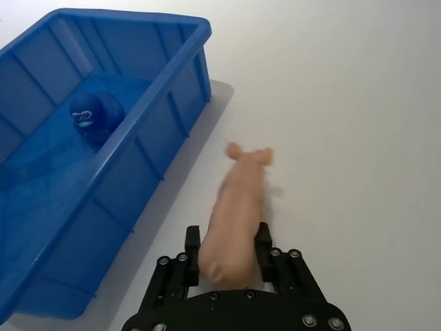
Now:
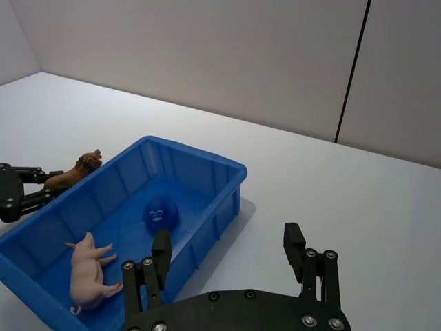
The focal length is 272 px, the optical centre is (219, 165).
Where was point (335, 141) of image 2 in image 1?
out of view
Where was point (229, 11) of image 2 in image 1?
out of view
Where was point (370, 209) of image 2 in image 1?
[390, 65]
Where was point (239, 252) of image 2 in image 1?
[218, 149]
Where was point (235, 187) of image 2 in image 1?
[194, 49]
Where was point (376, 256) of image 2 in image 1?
[407, 121]
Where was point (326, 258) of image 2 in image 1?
on the gripper
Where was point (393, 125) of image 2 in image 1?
out of view
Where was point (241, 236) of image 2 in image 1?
[218, 128]
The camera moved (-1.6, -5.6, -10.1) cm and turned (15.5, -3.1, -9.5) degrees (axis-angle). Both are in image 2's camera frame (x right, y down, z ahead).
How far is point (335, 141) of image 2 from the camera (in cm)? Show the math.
In image 1: out of view, so can't triangulate
Depth by eye ~ 50.1 cm
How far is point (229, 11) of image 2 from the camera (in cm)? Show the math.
In image 1: out of view, so can't triangulate
Depth by eye ~ 47.0 cm
